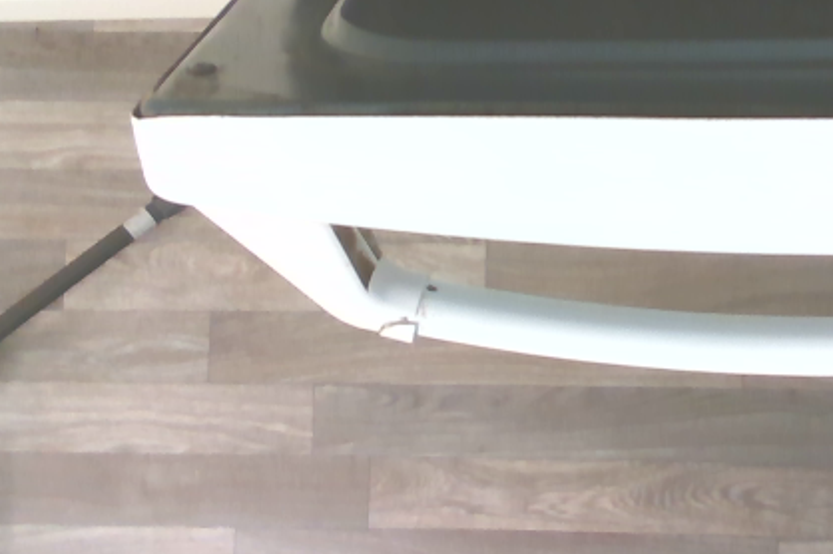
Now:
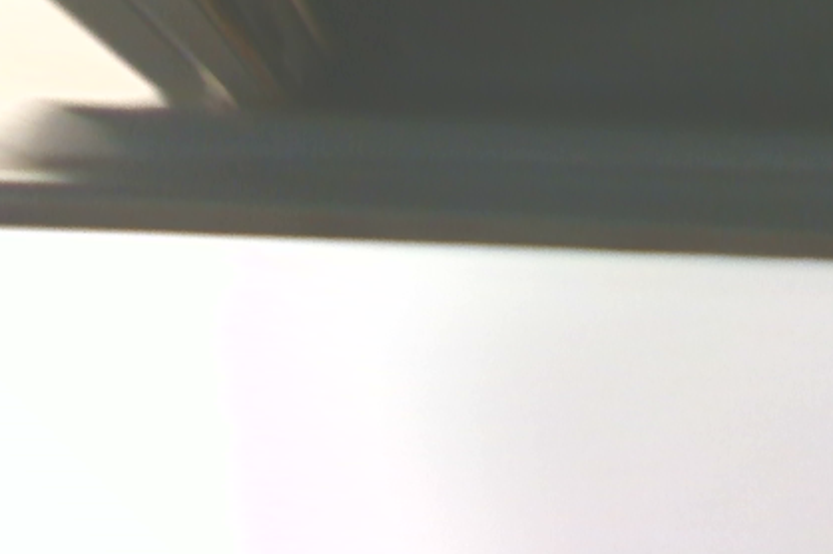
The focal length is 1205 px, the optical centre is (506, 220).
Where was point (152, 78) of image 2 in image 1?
out of view
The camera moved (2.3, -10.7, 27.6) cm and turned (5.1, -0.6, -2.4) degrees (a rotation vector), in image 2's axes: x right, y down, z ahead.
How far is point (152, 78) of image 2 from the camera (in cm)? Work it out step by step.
Same point in image 1: out of view, so can't triangulate
Depth by eye: about 41.8 cm
